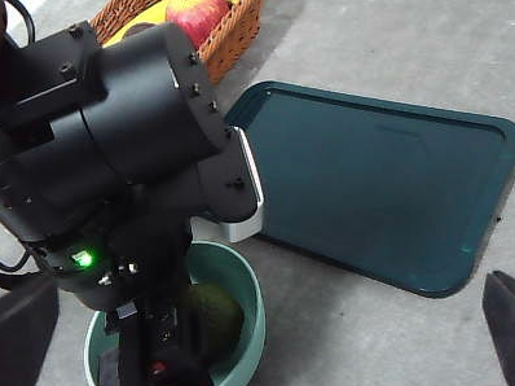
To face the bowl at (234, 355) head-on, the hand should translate 2.3 cm to the left and 18.6 cm down.
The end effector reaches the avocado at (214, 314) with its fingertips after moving 3.5 cm to the left, 15.2 cm down and 19.5 cm forward.
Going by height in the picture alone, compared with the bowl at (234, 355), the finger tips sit higher.
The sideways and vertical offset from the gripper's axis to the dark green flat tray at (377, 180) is 8.4 cm to the right and 11.7 cm down.
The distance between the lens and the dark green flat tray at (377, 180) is 46.1 cm.
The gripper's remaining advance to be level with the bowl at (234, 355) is 19.8 cm.
